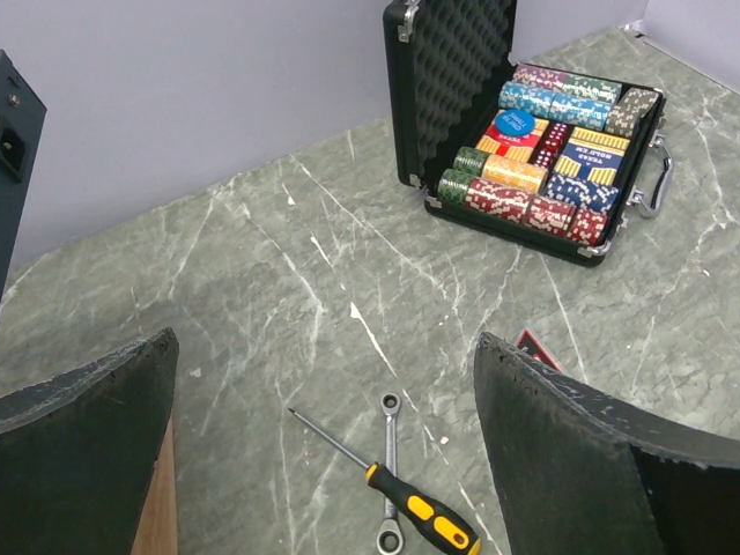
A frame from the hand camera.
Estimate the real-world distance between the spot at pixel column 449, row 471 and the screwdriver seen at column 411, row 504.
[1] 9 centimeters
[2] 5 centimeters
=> [2]
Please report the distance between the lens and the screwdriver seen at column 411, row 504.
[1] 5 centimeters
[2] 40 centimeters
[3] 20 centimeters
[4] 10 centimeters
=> [2]
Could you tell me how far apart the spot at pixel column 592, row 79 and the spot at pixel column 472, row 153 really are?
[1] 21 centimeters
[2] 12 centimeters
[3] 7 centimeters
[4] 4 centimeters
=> [1]
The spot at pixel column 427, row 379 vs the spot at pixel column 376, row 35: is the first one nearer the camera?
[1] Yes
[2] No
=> [1]
